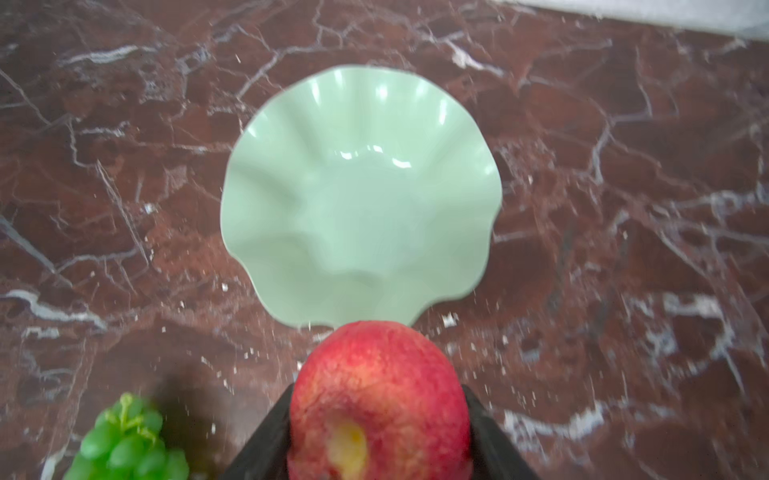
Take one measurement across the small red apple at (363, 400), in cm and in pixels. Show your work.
Actual size: about 4.9 cm
Opposite edges: (291, 400), (465, 400)
Size in pixels = 465 - 291 = 174 px
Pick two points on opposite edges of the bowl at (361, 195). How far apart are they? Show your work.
Actual size: about 22.7 cm
Opposite edges: (222, 196), (501, 196)
Size in pixels = 501 - 222 = 279 px
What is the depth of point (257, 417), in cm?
23.5
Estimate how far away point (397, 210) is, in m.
0.28
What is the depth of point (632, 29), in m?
0.34
